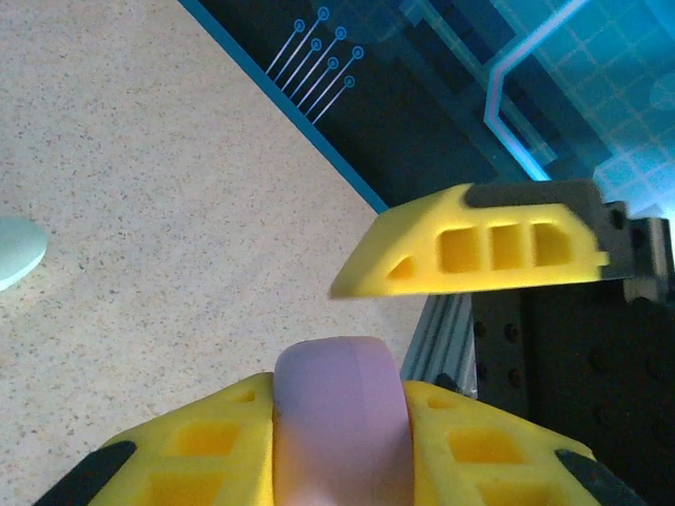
front-most of the surface at [69, 327], the pink case at [340, 448]: The pink case at [340, 448]
the surface at [515, 71] depth (from camera): 20.8 inches
the surface at [290, 162] camera distance: 22.8 inches
